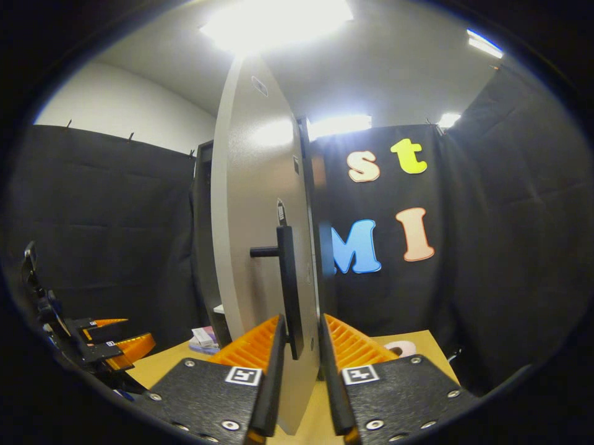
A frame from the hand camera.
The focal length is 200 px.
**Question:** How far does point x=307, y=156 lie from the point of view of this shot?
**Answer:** 46.1 centimetres.

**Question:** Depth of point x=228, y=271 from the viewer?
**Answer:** 12.2 centimetres.

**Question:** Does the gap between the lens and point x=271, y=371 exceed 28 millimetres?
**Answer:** Yes.

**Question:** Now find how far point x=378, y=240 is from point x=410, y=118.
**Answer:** 240.1 centimetres.

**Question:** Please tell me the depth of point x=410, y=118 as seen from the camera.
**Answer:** 205.2 centimetres.

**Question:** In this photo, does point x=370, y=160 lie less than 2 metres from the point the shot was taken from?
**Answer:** Yes.

